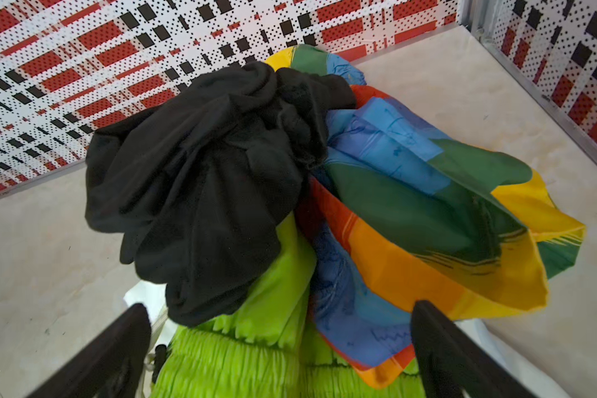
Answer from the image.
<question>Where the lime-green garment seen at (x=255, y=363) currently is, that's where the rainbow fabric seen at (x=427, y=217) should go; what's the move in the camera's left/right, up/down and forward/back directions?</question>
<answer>10.2 cm to the left, 7.1 cm down, 1.8 cm back</answer>
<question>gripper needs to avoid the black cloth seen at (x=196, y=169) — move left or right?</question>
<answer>right</answer>
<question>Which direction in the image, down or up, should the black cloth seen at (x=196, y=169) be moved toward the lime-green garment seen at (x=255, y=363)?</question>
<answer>down</answer>
